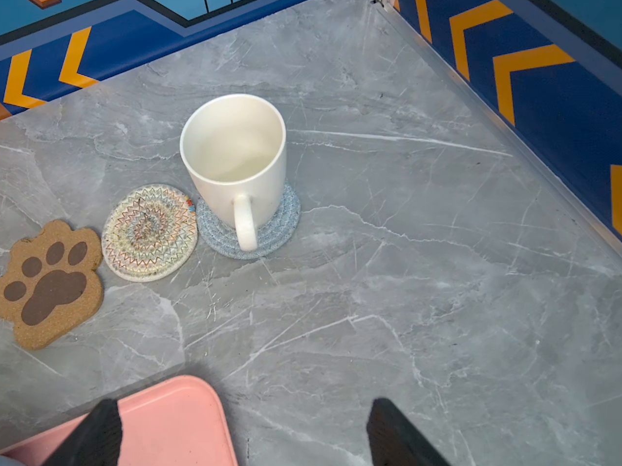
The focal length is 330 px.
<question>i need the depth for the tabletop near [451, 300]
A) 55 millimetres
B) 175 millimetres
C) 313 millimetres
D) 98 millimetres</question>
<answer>C)</answer>
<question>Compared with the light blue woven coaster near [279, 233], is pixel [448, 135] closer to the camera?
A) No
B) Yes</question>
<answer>A)</answer>
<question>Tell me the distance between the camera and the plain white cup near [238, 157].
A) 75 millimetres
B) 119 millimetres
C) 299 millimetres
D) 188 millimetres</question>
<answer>C)</answer>
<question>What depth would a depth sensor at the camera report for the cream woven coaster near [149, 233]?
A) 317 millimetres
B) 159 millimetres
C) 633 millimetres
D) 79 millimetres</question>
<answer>A)</answer>
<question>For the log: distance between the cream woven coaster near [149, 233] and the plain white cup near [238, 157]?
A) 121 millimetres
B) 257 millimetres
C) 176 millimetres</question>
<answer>A)</answer>
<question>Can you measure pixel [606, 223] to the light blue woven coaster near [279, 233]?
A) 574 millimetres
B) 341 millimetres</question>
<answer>B)</answer>
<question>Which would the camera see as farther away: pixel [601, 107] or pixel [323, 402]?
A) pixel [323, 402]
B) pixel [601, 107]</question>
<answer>B)</answer>
